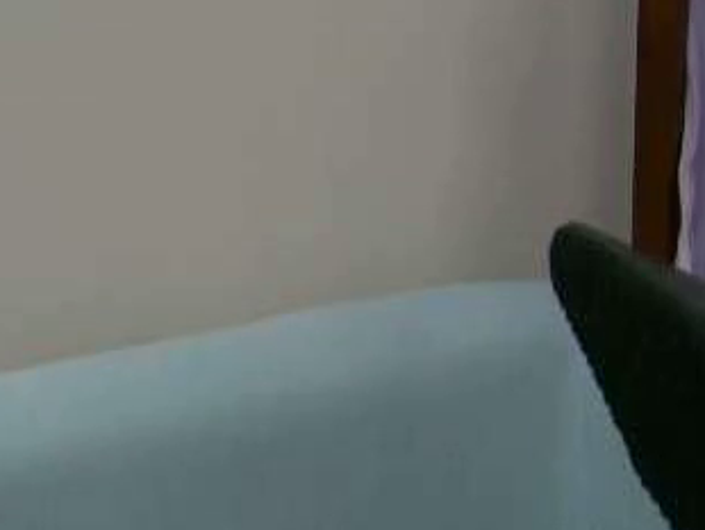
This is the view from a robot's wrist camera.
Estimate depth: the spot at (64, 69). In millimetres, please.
The camera is 607 millimetres from the spot at (64, 69).
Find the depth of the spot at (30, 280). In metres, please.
Somewhere near 0.605 metres.
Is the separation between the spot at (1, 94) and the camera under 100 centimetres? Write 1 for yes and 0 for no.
1
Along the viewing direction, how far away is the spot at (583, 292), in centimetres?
The spot at (583, 292) sits about 13.1 centimetres away.
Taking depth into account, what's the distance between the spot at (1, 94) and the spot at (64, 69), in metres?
Looks like 0.058 metres.
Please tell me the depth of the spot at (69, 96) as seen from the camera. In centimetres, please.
I'd estimate 61.1 centimetres.
